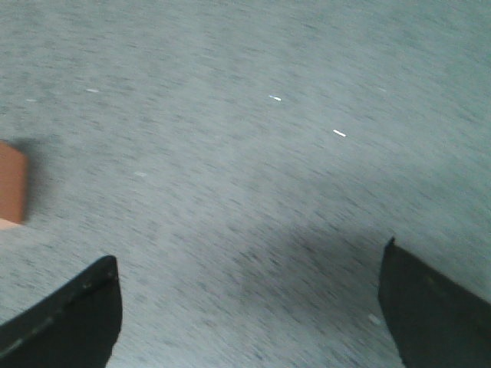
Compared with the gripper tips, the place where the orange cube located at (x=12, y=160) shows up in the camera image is higher.
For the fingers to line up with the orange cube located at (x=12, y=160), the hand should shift 7 inches to the left.
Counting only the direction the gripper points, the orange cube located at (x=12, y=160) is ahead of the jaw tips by 7 inches.
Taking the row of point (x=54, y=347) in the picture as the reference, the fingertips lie above it.
